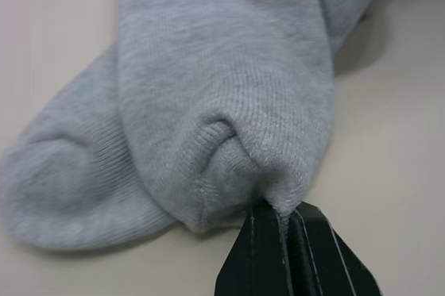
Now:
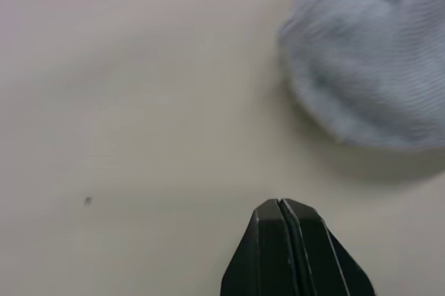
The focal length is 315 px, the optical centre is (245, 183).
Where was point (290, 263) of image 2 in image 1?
on the gripper
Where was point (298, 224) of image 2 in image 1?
on the gripper
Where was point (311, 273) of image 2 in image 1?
on the gripper
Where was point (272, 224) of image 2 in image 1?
on the gripper
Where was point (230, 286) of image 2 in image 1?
on the gripper
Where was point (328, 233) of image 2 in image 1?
on the gripper
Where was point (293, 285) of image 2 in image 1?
on the gripper
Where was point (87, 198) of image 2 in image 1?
out of view
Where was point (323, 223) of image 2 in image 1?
on the gripper
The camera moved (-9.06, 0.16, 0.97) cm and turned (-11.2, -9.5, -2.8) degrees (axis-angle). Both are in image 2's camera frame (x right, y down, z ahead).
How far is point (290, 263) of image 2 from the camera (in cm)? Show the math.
Match in image 1: it moves with the camera, so can't triangulate
Depth by eye ≈ 6.4 cm
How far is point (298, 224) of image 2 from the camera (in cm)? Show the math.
Match in image 1: it moves with the camera, so can't triangulate
Depth by eye ≈ 7.0 cm
